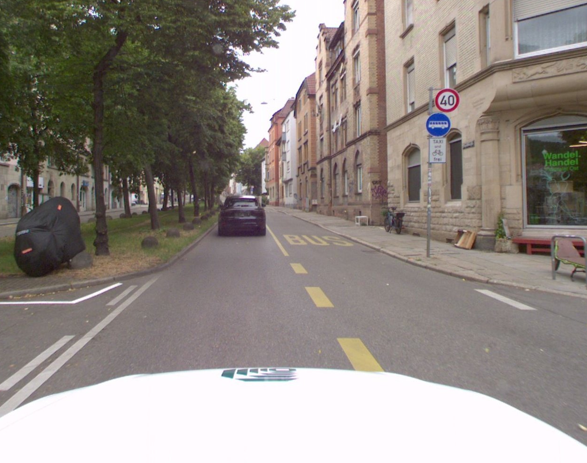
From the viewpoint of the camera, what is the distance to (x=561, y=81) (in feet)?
37.6

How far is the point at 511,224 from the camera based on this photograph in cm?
1307

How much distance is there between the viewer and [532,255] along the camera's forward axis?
38.8 ft

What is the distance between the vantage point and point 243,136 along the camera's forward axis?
44.9 meters

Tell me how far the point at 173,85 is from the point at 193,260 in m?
4.23

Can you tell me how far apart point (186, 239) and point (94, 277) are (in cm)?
703

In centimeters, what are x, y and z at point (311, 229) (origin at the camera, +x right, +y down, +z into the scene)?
(78, -16, 2323)

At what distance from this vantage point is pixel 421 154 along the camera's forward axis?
17.5 m

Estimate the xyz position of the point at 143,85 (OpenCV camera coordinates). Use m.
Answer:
(-3.23, -3.07, 9.29)

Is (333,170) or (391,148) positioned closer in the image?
(391,148)

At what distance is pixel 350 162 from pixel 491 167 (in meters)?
16.1

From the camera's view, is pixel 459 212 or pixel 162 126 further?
pixel 162 126

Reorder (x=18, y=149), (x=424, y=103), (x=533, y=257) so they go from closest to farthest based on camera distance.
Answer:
1. (x=533, y=257)
2. (x=18, y=149)
3. (x=424, y=103)

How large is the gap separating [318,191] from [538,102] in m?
29.0

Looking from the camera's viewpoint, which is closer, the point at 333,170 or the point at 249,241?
the point at 249,241

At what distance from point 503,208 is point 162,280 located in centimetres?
950

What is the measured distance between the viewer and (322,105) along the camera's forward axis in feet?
128

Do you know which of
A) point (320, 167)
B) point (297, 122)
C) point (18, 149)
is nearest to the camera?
point (18, 149)

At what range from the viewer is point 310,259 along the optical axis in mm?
11572

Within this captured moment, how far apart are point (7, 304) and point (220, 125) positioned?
18.6 metres

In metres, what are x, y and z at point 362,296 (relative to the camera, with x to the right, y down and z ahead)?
(1.04, 0.98, 7.39)

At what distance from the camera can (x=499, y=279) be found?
9.07 m

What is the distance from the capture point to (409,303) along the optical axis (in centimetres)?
703
